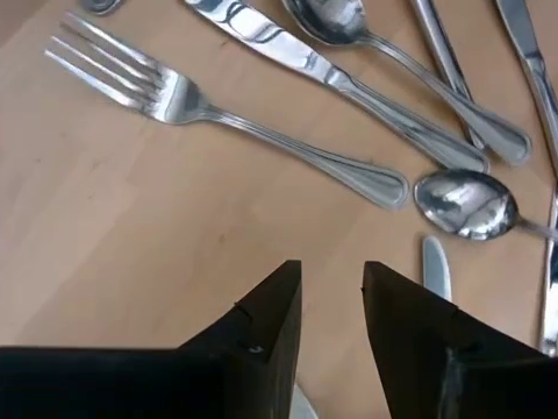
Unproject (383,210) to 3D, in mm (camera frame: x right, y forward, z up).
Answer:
(60, 215, 0)

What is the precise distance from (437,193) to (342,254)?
0.218 feet

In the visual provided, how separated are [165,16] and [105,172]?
8.6cm

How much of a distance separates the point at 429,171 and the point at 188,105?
0.461 feet

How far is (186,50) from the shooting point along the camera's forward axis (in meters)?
0.197

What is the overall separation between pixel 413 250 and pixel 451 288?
0.034 m

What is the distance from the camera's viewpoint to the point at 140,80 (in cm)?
19.2

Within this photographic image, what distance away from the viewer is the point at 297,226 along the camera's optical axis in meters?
0.206

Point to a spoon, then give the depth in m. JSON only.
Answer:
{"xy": [469, 204], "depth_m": 0.216}

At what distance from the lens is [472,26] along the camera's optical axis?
225 mm

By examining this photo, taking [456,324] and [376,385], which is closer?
[456,324]

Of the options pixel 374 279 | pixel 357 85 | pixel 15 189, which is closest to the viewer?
pixel 374 279

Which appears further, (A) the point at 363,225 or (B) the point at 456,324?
(A) the point at 363,225

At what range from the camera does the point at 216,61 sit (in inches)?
7.84

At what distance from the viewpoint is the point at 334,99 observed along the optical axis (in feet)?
0.689

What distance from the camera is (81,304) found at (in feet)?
0.615

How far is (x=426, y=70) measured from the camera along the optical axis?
0.212 metres

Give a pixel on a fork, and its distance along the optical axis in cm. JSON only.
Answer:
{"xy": [177, 99], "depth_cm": 19.4}

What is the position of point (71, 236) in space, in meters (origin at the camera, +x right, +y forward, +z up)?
(-0.102, 0.187, -0.014)
